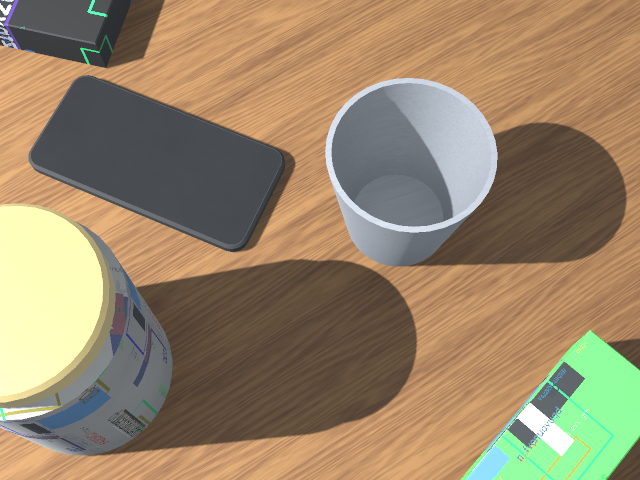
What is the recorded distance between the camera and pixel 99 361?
0.347 m

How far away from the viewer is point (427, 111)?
1.489 ft

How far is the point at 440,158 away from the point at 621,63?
152 millimetres

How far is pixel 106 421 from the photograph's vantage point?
1.305 ft

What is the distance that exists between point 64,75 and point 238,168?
0.432 feet

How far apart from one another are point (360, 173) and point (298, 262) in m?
0.062

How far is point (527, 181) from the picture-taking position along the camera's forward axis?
1.679ft

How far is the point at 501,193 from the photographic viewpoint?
50.9 centimetres

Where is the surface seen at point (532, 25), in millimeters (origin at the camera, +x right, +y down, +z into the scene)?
(136, -138, 551)

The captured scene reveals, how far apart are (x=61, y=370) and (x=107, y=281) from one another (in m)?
0.039

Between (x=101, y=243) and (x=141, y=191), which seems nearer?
(x=101, y=243)

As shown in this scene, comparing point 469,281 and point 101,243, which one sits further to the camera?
point 469,281

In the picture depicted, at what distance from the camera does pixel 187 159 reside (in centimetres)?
50.8

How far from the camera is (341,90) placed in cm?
53.4

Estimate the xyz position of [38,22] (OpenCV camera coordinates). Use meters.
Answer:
(-0.170, -0.132, 0.520)

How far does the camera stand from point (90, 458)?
0.455 meters

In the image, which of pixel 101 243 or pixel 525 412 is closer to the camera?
pixel 101 243

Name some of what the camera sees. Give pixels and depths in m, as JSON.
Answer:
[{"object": "phone", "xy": [158, 162], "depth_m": 0.507}]
